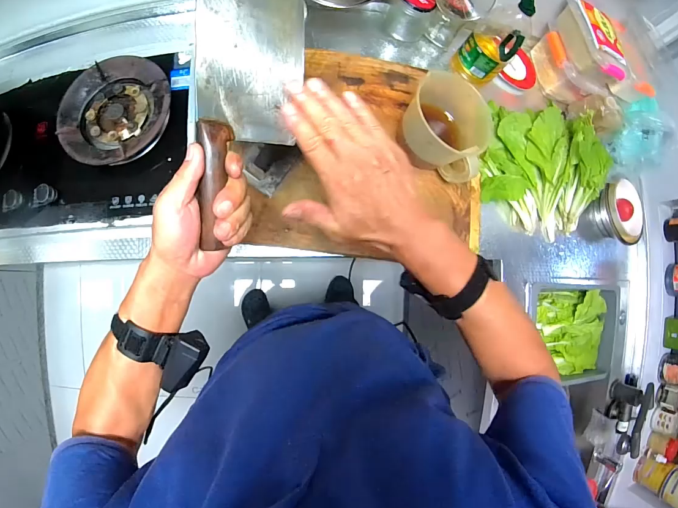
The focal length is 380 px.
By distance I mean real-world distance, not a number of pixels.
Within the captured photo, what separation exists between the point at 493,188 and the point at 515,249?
0.143m

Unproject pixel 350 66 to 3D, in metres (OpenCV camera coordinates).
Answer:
(0.042, -0.374, 0.694)

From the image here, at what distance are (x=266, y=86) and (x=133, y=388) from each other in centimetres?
33.0

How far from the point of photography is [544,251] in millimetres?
779

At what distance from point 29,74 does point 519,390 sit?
1.104 metres

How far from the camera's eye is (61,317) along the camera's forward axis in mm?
1315

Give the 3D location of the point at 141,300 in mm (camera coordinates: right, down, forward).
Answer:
(-187, 43, 320)

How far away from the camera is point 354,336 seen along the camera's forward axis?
40.9cm

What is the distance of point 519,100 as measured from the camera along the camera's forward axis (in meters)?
0.804

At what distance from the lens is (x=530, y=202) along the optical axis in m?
0.759

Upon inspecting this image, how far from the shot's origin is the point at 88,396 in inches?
11.99

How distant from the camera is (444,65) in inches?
30.87

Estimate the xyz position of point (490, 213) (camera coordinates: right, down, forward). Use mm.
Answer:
(337, -92, 779)

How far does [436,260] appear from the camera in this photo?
0.365m

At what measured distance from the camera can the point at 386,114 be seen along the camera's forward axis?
687mm

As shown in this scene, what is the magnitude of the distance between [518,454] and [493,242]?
0.600 m

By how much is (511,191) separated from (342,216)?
1.774ft
